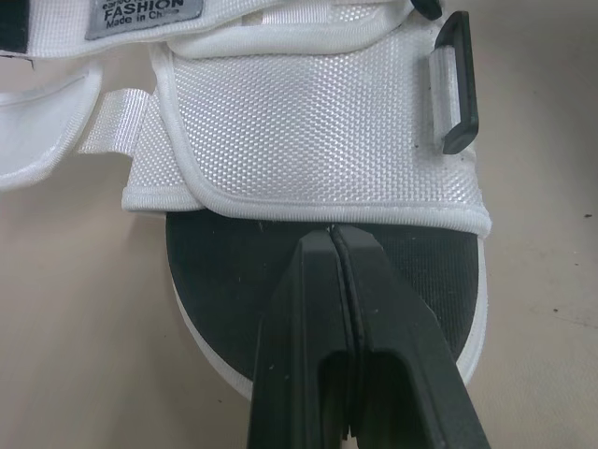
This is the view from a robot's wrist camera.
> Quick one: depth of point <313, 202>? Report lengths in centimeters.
10.4 centimeters
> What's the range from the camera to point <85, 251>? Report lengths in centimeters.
15.2 centimeters
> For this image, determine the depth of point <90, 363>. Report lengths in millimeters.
121 millimeters
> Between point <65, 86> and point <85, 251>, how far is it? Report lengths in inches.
2.6 inches
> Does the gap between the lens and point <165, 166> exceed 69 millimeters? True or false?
true
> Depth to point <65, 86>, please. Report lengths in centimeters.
12.8 centimeters
